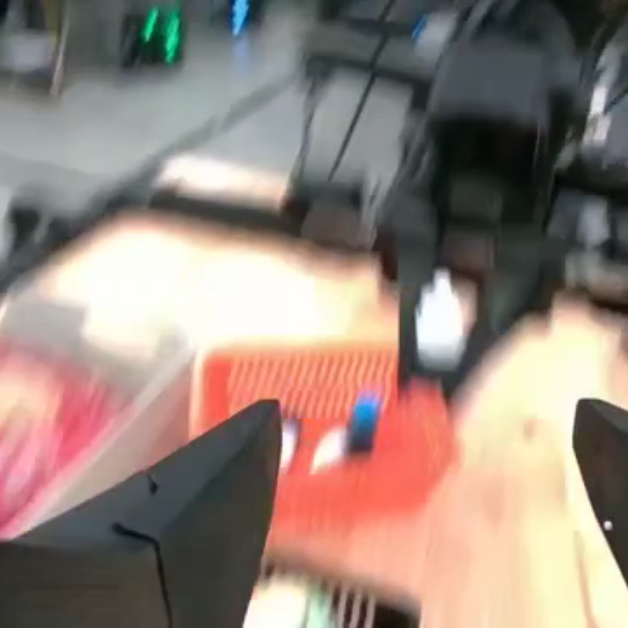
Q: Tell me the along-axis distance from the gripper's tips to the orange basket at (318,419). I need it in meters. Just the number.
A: 0.268
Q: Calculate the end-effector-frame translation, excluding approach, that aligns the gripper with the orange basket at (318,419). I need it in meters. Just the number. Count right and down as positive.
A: -0.052, 0.155
